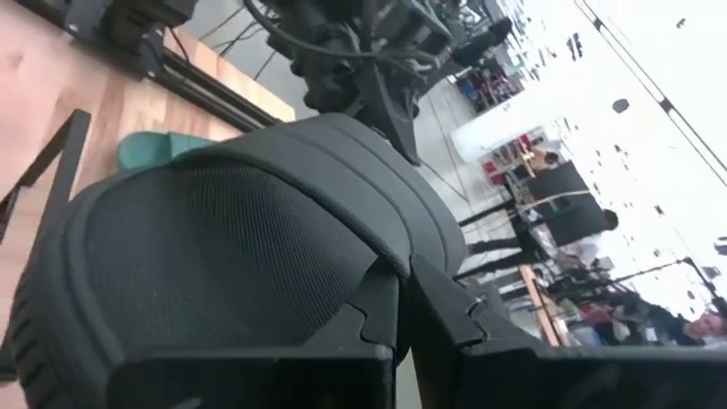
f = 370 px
The range from the camera to the footbed near column 216, row 250 is 11.6cm.
The range from the camera to the surface at column 82, row 343 is 8.7cm.
The range from the camera to the surface at column 610, row 197 is 395.6cm.
The range from the camera to the surface at column 383, row 186 is 12.1cm.
The range from the camera to the surface at column 174, row 111 is 61.3cm.
The range from the camera to the surface at column 540, row 107 is 467.3cm.
The Euclidean distance from the footbed near column 216, row 250 to the surface at column 82, row 343 measures 4.0cm.
